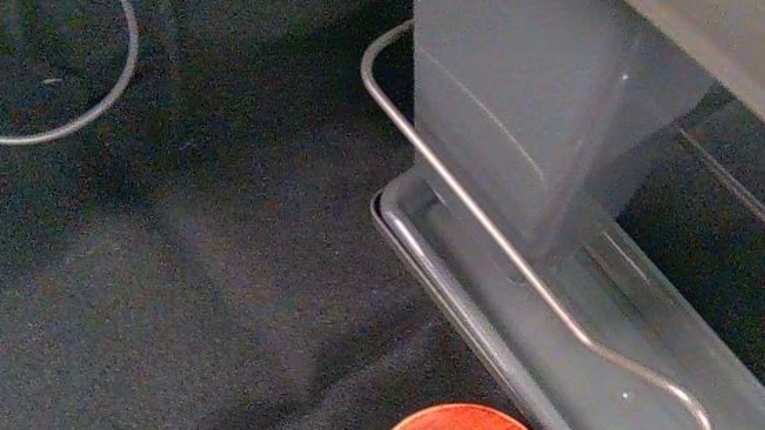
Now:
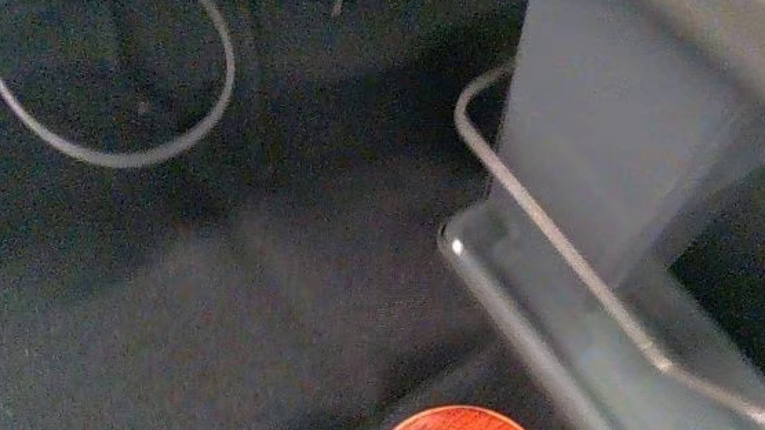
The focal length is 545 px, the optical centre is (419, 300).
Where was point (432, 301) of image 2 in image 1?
[368, 275]
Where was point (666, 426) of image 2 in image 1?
[613, 397]
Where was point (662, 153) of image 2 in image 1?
[569, 102]
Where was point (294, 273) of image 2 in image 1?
[219, 252]
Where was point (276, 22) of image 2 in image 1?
out of view
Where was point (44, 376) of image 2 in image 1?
out of view
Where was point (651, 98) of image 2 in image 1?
[550, 37]
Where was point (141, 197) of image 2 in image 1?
[51, 178]
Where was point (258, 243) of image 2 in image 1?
[180, 221]
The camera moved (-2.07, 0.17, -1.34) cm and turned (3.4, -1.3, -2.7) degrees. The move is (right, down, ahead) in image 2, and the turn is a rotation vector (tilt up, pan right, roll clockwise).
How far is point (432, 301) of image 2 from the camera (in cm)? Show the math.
In image 1: (368, 275)
Lens distortion: small
Without the rotation = (368, 275) rotated by (-3.4, 1.3, 2.7) degrees = (381, 305)
Shift in x = 381 − 432 = -51 px
Pixels from centre = 381 − 419 = -38 px
Depth = (focal length × move right − pixels from centre × move ahead) / shift = (545 × (-2.07) − (-38) × (-1.34)) / (-51) = (-1128.15 − 50.92) / (-51) = -1179.07 / (-51) = 23.1 cm
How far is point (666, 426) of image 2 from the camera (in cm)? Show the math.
In image 1: (613, 397)
Lens distortion: small
Without the rotation = (613, 397) rotated by (-3.4, 1.3, 2.7) degrees = (624, 441)
Shift in x = 624 − 666 = -42 px
Pixels from centre = 624 − 419 = 205 px
Depth = (focal length × move right − pixels from centre × move ahead) / shift = (545 × (-2.07) − 205 × (-1.34)) / (-42) = (-1128.15 − (-274.7)) / (-42) = -853.45 / (-42) = 20.3 cm
